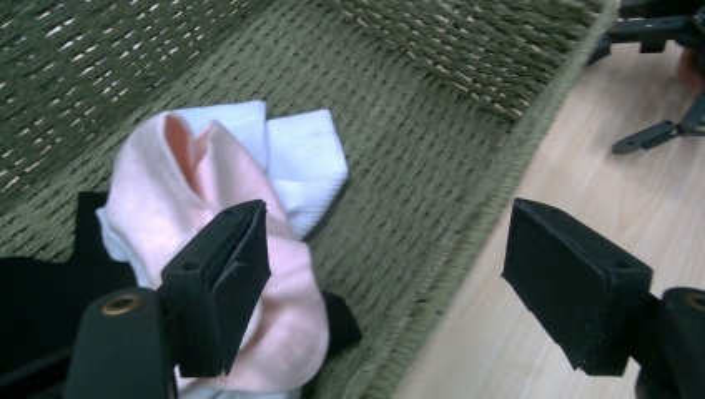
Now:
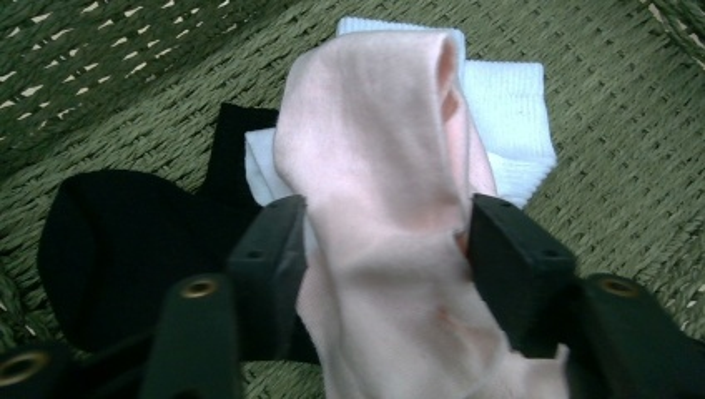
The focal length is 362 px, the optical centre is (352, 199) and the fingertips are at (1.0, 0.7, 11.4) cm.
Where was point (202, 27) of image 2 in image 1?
[62, 141]
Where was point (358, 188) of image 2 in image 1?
[163, 221]
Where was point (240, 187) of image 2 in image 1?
[97, 250]
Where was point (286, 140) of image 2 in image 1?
[115, 204]
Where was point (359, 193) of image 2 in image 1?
[164, 224]
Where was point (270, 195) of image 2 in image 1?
[119, 250]
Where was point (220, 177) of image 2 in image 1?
[83, 247]
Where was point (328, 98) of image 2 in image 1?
[139, 168]
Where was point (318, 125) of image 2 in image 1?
[136, 187]
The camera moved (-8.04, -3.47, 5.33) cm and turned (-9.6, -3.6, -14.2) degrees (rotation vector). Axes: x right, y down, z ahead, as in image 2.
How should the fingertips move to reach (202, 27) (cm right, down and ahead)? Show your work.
In image 1: (62, 141)
Lens distortion: small
Corrected for the turn = (62, 141) rotated by (9.6, 3.6, 14.2) degrees = (113, 12)
Disparity in x = 113 - 202 = -89 px
Pixels from centre = 113 - 352 = -239 px
Depth = (focal length * move right - pixels from centre * move ahead) / disparity = (362 * (-8.04) - (-239) * 5.33) / (-89) = (-2910.48 - (-1273.87)) / (-89) = -1636.61 / (-89) = 18.4 cm
Right of the camera ≈ -7.7 cm
Down from the camera ≈ -8.9 cm
Offset = (right, down, depth) - fingertips = (-7.7, -8.9, 18.4) - (1.0, 0.7, 11.4) = (-8.7, -9.6, 7.0) cm
Would the fingertips close on that exact spot? no
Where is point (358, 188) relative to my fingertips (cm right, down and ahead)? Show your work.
In image 1: (163, 221)
Lens distortion: small
Corrected for the turn = (163, 221) rotated by (9.6, 3.6, 14.2) degrees = (196, 117)
Disparity in x = 196 - 358 = -162 px
Pixels from centre = 196 - 352 = -156 px
Depth = (focal length * move right - pixels from centre * move ahead) / disparity = (362 * (-8.04) - (-156) * 5.33) / (-162) = (-2910.48 - (-831.48)) / (-162) = -2079 / (-162) = 12.8 cm
Right of the camera = (x - centre x) * depth / focal length = (358 - 352) * 12.8 / 362 = 0.2 cm
Down from the camera = (y - centre y) * depth / focal length = (188 - 199) * 12.8 / 362 = -0.4 cm
Offset = (right, down, depth) - fingertips = (0.2, -0.4, 12.8) - (1.0, 0.7, 11.4) = (-0.8, -1.1, 1.4) cm
Would the fingertips close on that exact spot? no
